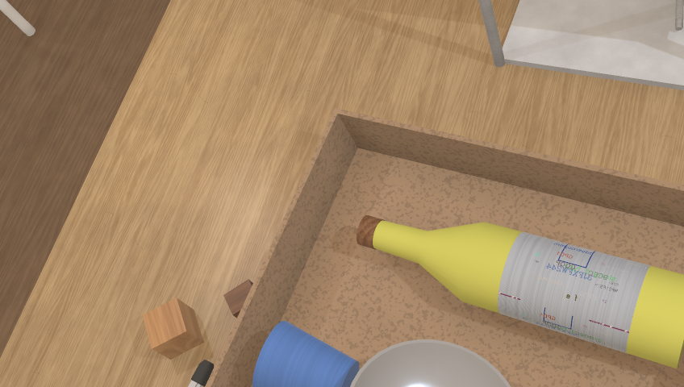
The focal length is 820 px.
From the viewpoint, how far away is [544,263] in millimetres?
694

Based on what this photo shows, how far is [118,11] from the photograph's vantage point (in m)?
2.184

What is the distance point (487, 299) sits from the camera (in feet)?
2.357

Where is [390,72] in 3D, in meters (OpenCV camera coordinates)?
(0.055, -0.136, 0.927)

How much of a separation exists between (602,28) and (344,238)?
0.346 metres

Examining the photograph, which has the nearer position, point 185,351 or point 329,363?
point 329,363

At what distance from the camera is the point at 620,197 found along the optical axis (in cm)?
74.6

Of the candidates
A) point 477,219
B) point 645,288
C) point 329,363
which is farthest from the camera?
point 477,219

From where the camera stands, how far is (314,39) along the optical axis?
98.3 cm

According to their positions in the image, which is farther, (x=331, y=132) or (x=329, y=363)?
(x=331, y=132)

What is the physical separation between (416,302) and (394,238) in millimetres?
71

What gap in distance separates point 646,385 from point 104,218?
0.609 metres

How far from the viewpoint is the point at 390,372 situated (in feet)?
2.274

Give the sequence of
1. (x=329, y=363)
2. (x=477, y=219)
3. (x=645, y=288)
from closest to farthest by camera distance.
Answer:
(x=645, y=288)
(x=329, y=363)
(x=477, y=219)

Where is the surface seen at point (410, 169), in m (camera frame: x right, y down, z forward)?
(0.071, -0.025, 0.861)

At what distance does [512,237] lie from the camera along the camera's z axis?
72.0cm

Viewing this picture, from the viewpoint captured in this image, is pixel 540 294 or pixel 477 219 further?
pixel 477 219

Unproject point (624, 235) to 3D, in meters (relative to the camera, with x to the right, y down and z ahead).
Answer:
(0.261, 0.039, 0.761)

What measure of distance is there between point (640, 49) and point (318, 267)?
0.395m

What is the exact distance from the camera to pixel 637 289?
26.04 inches

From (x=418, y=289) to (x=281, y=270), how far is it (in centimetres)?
13.4

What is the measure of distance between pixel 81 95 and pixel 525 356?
1630mm

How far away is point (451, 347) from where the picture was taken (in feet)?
2.276
